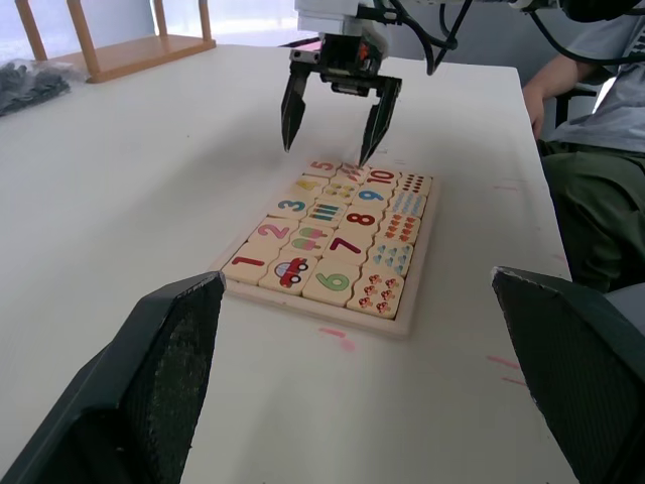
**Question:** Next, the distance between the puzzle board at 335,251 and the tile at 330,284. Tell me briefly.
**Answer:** 3.4 centimetres or so.

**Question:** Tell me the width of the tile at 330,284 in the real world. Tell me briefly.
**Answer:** 2.5 centimetres wide.

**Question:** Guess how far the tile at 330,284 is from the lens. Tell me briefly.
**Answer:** I'd say 23.9 centimetres.

